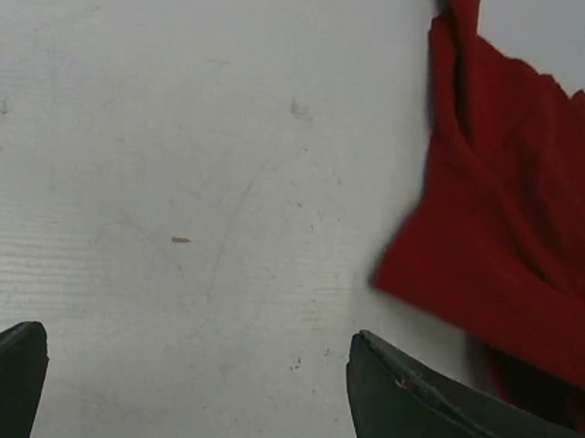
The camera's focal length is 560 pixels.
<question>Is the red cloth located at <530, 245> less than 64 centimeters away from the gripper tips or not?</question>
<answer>yes</answer>
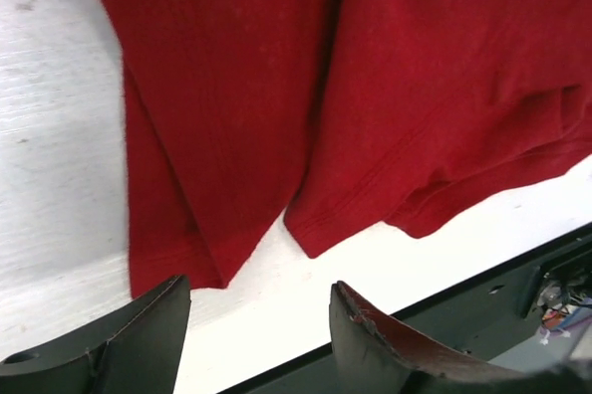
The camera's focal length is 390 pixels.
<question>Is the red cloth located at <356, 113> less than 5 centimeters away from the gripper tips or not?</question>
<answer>no</answer>
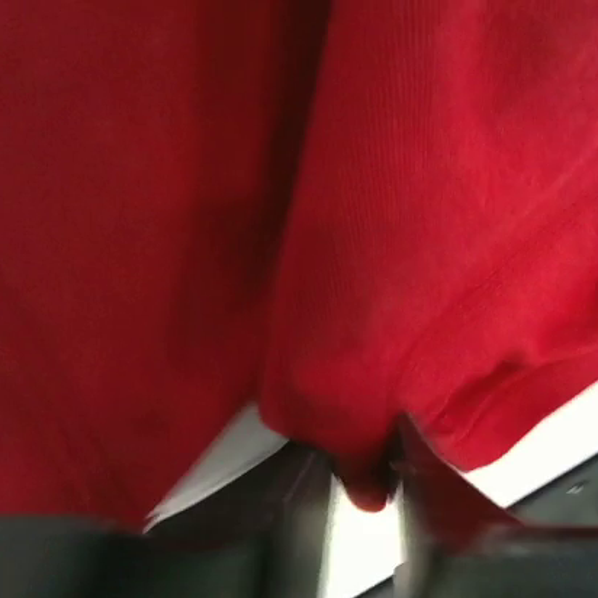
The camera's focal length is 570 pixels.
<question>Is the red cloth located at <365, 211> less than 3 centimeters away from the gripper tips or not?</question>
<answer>no</answer>
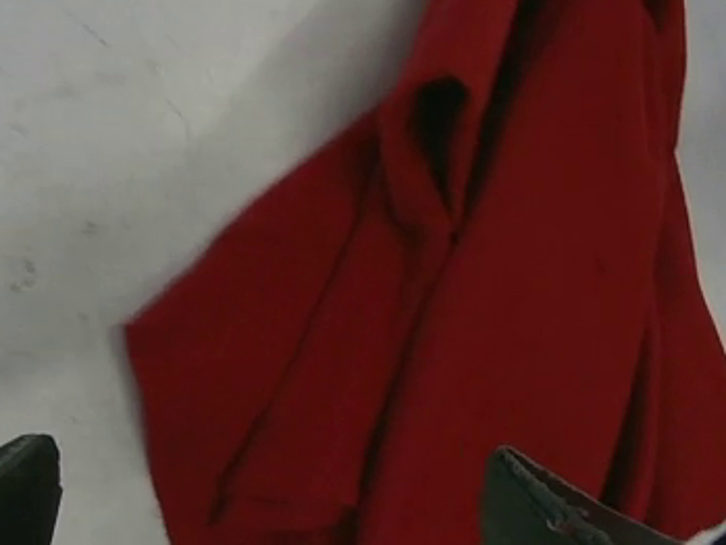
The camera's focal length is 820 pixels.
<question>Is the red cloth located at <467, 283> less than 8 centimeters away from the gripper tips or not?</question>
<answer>no</answer>
